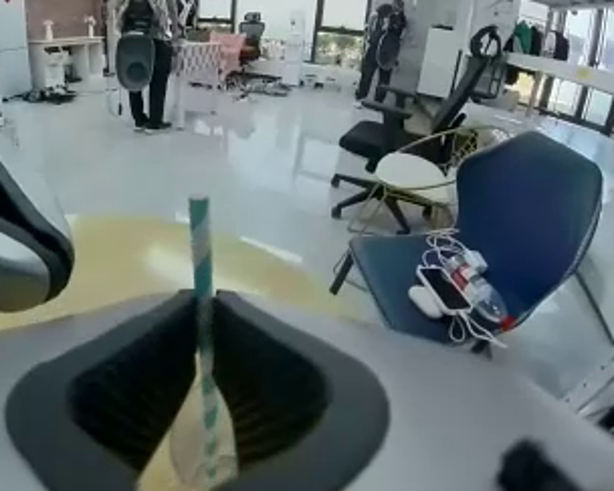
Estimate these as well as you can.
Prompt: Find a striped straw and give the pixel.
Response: (202, 293)

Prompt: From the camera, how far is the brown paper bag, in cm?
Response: I don't see a brown paper bag.

